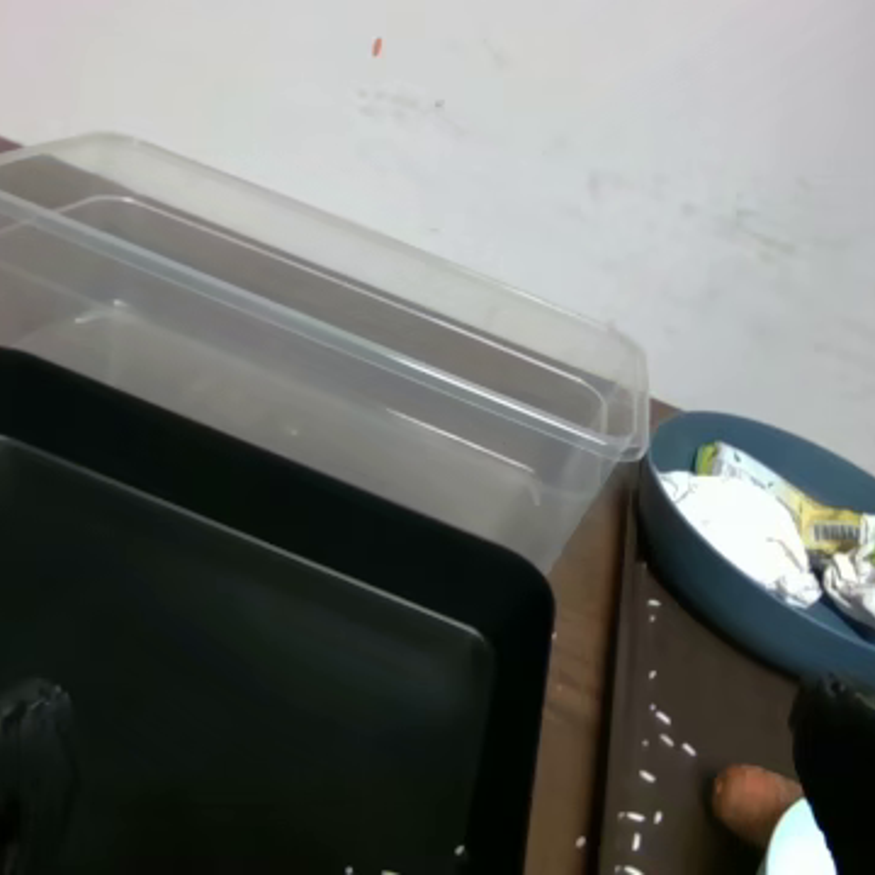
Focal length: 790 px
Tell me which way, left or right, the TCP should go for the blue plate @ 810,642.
right
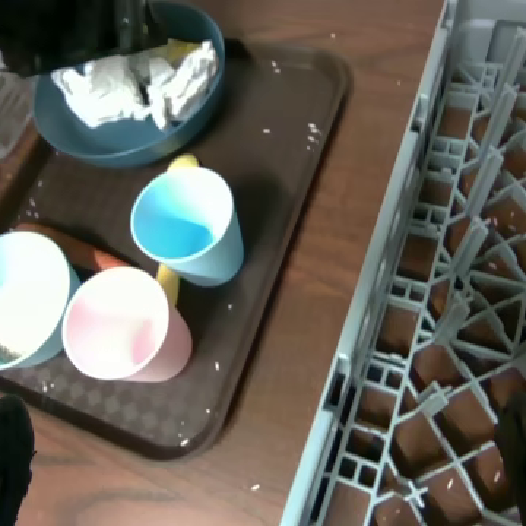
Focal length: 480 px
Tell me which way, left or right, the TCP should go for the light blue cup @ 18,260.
left
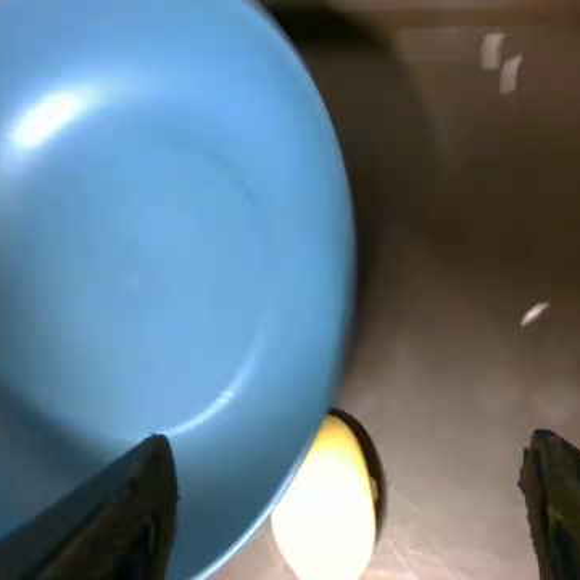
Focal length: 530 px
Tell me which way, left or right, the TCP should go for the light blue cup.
left
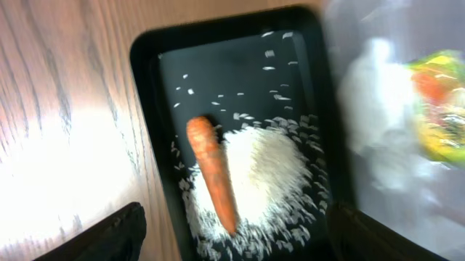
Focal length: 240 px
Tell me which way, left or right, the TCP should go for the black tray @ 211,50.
left
